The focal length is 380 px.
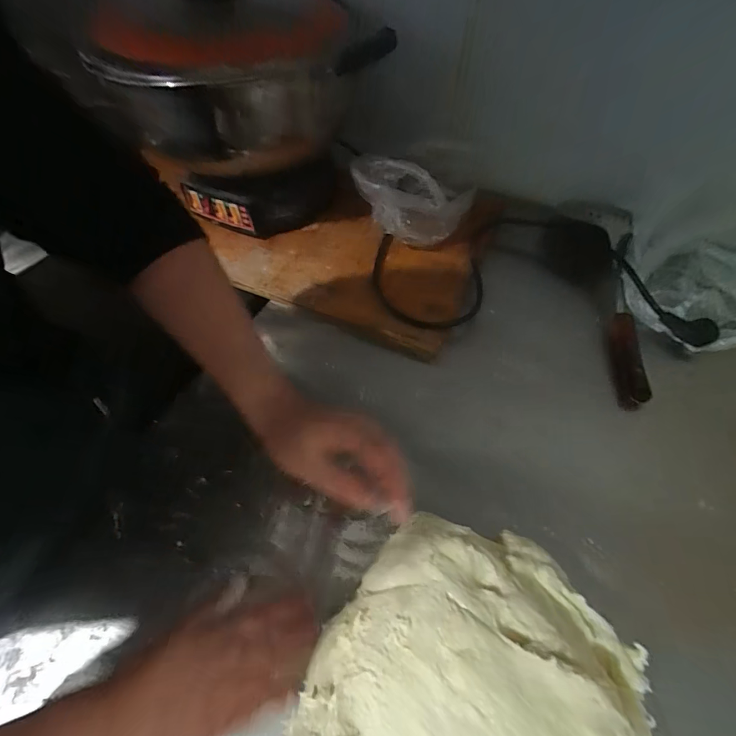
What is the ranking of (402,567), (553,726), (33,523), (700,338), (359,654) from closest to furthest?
(553,726) < (359,654) < (402,567) < (33,523) < (700,338)

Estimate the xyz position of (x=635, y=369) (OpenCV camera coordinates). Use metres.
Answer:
(0.316, 0.002, 0.444)

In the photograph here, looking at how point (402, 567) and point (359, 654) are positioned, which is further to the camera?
point (402, 567)

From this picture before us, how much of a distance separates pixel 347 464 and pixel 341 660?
0.125 meters

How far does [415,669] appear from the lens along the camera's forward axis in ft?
0.747

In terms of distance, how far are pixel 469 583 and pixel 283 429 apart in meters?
0.168

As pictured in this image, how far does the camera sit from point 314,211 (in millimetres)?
600

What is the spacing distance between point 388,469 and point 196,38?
70.5 centimetres

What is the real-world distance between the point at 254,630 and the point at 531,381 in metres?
0.383

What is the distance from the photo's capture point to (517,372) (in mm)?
466

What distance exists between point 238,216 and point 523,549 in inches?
22.20

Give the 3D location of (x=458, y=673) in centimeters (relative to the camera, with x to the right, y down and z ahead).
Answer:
(5.3, 17.9, 22.0)

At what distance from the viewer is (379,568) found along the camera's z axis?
0.932ft

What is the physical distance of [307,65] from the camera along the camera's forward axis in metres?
0.467

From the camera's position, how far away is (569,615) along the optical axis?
10.72 inches

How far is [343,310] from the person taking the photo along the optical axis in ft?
1.664

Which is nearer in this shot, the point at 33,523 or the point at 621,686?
the point at 621,686

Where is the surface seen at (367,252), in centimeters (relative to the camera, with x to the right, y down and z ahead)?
(-0.1, -17.3, 56.1)

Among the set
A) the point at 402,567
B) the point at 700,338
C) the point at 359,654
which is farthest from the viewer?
the point at 700,338

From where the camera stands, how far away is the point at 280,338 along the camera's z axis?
0.531 m

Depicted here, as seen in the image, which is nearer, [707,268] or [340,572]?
[340,572]

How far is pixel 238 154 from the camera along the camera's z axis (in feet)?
1.603

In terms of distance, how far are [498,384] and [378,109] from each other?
17.39 inches
